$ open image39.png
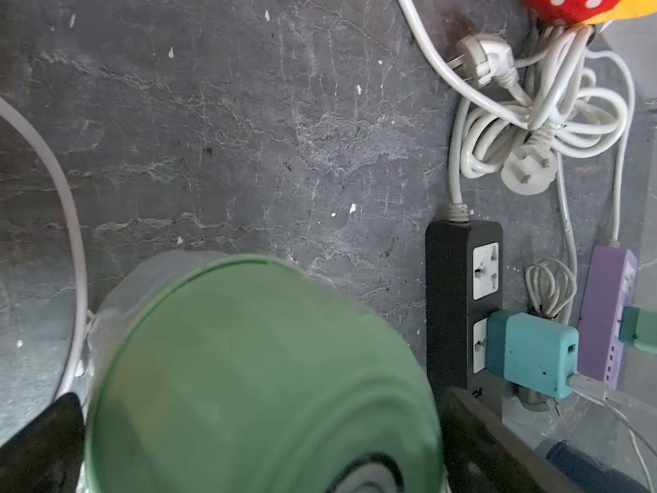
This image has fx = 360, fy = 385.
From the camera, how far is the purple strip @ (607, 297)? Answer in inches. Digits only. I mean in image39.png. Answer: 19.4
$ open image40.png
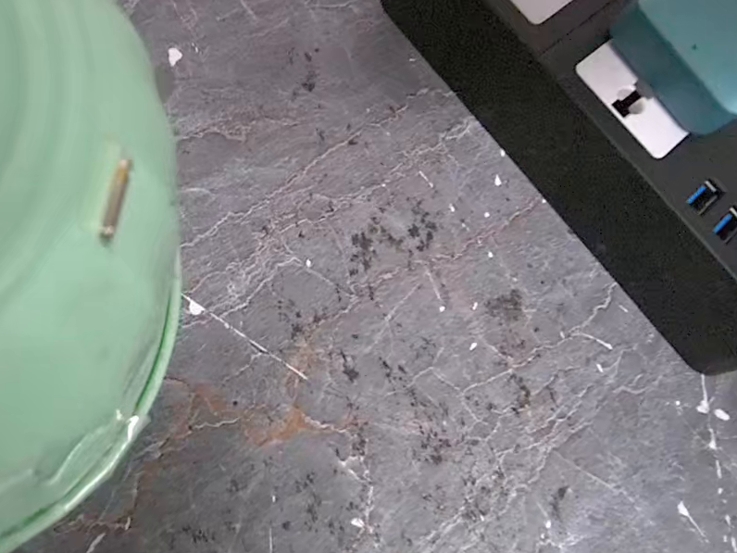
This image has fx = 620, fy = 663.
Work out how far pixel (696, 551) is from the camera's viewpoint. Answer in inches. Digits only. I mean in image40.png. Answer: 8.0
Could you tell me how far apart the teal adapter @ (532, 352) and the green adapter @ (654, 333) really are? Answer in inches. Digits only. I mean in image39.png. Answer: 12.0
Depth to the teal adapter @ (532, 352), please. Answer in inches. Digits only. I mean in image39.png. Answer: 10.5
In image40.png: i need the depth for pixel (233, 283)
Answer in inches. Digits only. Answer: 6.8
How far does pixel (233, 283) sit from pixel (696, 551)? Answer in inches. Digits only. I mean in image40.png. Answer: 5.8
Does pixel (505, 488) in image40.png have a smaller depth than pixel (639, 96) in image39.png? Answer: Yes.
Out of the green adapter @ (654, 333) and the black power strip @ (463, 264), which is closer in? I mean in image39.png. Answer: black power strip
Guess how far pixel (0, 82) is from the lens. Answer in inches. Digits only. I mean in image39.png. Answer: 4.1
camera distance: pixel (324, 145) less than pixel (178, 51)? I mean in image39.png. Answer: No.
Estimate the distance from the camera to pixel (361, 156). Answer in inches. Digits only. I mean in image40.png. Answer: 8.0
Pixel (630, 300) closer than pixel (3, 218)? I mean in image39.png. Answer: No.
